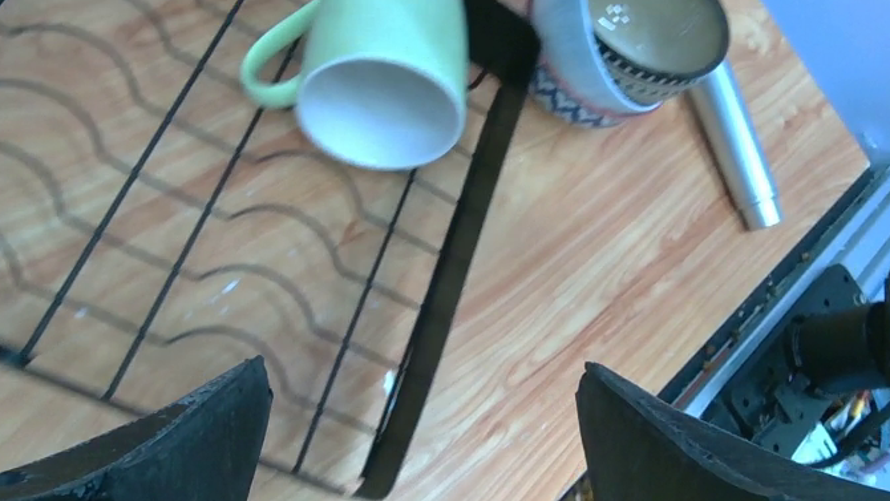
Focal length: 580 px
**Question:** how far is the pale-green mug at pixel (373, 95) off the gripper centerline, left or right?
**Answer:** I'd say 2.8 cm left.

**Question:** What is the distance that the fingertips are from the dish rack at pixel (114, 234)?
**Answer:** approx 21.6 cm

**Question:** How far must I push the gripper forward so the fingertips line up with the pale-green mug at pixel (373, 95)?
**Answer:** 19.4 cm.

